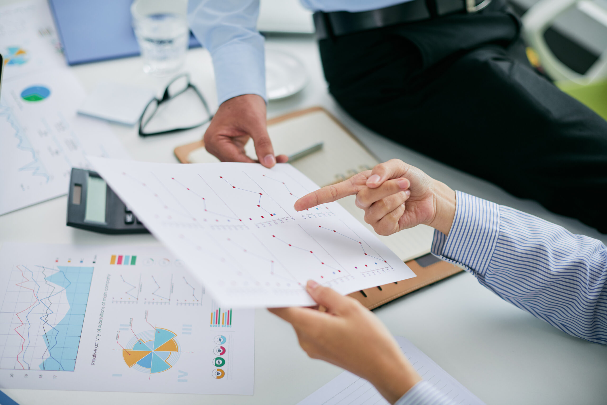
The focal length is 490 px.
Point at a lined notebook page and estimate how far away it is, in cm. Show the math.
Position in the image: (331, 168)
Edges: (269, 126), (431, 240)
Size in pixels = sqrt((431 - 269)**2 + (240 - 126)**2) = 198 px
True size ~ 26.0 cm
Depth = focal length * true size / size in pixels = 490 * 26.0 / 198 = 64.3 cm
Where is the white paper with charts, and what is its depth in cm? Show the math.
Position in the image: (251, 230)
Edges: (91, 160), (411, 276)
Size in pixels = sqrt((411 - 91)**2 + (276 - 160)**2) = 340 px
True size ~ 29.6 cm
Depth = focal length * true size / size in pixels = 490 * 29.6 / 340 = 42.7 cm
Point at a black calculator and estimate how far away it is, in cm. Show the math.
Position in the image: (98, 206)
Edges: (70, 184), (145, 233)
Size in pixels = sqrt((145 - 70)**2 + (233 - 184)**2) = 90 px
True size ~ 9.5 cm
Depth = focal length * true size / size in pixels = 490 * 9.5 / 90 = 51.7 cm
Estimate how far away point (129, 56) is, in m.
0.743
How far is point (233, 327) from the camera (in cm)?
47.3
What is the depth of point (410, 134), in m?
0.670
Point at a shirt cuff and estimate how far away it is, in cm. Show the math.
Position in the image: (470, 234)
Edges: (457, 265), (482, 199)
Size in pixels = sqrt((482 - 457)**2 + (265 - 199)**2) = 71 px
True size ~ 7.2 cm
Depth = focal length * true size / size in pixels = 490 * 7.2 / 71 = 49.7 cm
